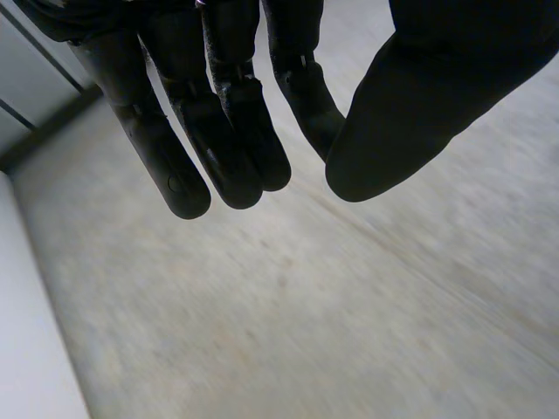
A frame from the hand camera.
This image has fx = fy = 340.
What distance is the surface at (93, 405) from the camera at? 59.0 cm.
Out of the surface at (527, 152) and the surface at (472, 317), which one is the farther away? The surface at (527, 152).
Estimate the distance between the camera and the surface at (455, 347). Somewhere near 47.1 cm.
